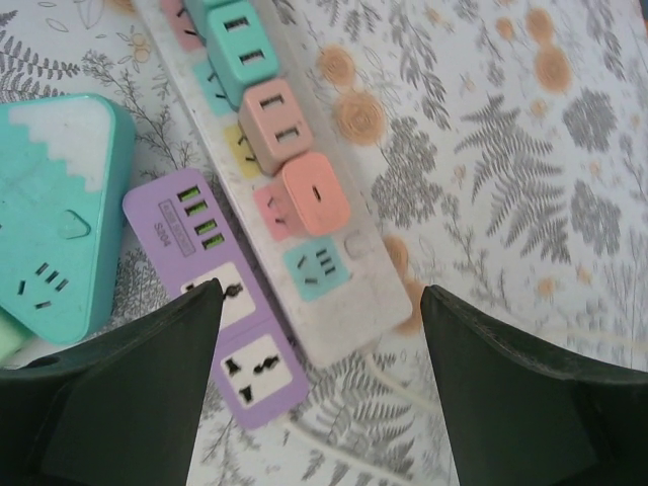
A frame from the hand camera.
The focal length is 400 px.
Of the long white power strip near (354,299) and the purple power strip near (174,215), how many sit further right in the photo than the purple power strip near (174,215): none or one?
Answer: one
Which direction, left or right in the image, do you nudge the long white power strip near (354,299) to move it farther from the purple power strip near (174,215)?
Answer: right
